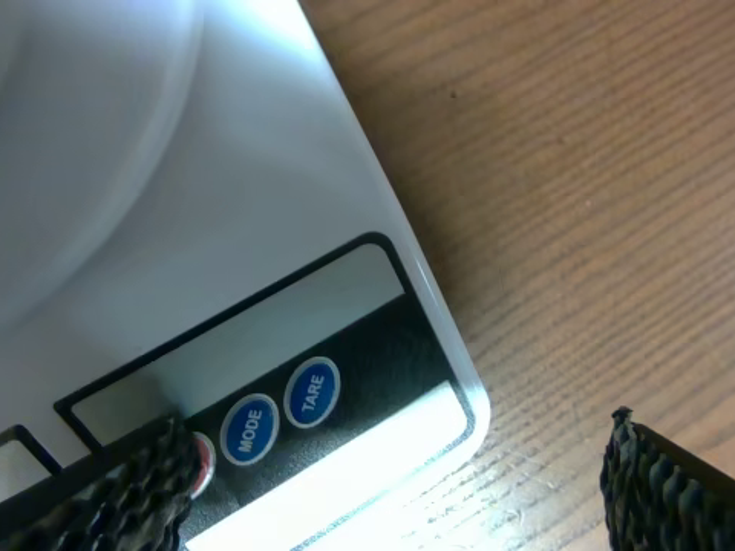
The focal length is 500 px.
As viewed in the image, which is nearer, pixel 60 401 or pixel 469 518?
pixel 60 401

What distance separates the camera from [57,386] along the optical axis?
9.0 cm

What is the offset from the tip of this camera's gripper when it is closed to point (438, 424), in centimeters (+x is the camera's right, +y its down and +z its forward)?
(1.0, 0.0, 1.7)

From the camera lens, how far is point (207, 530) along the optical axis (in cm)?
10.2

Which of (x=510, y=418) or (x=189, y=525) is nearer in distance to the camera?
(x=189, y=525)

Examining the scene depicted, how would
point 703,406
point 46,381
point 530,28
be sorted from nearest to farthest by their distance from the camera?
point 46,381
point 530,28
point 703,406

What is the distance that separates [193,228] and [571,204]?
0.10m

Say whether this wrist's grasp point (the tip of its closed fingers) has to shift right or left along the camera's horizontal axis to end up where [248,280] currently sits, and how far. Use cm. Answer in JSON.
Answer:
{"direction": "left", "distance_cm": 2.8}

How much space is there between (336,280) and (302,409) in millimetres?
27

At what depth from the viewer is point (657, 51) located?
13.7 centimetres

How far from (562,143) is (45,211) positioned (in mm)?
118

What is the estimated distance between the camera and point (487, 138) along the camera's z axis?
5.00 inches

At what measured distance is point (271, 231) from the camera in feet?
0.31

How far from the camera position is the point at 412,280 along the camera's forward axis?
104 mm

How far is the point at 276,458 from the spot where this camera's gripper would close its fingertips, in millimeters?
26

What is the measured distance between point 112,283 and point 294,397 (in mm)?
39

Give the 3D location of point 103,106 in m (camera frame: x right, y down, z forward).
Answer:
(-0.039, -0.025, 0.076)

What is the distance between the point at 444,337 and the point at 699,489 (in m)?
0.05

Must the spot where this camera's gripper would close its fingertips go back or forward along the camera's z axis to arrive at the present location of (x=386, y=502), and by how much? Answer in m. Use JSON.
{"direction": "forward", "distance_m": 0.018}

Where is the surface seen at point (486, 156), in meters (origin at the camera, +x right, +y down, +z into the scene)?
(0.031, -0.031, 0.127)

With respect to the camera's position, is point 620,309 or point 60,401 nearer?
point 60,401

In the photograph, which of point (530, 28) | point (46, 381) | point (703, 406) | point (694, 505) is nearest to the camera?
point (694, 505)

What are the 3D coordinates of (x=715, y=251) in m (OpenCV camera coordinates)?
(0.109, -0.007, 0.147)

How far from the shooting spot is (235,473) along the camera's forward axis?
10.2 cm

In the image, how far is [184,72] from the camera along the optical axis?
0.09 m

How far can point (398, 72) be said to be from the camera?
121mm
